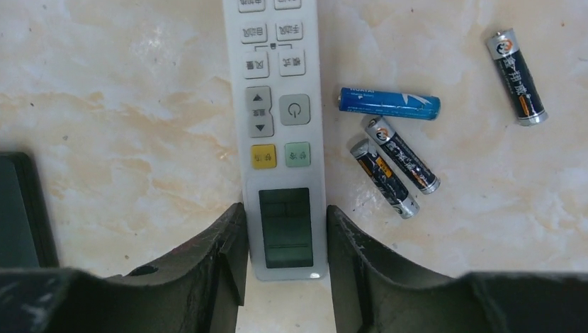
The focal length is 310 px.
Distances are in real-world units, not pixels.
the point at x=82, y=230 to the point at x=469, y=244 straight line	199 millimetres
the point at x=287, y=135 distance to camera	125 millimetres
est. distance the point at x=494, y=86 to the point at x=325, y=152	82 millimetres
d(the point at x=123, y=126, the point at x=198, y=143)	36 millimetres
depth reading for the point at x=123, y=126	144 millimetres
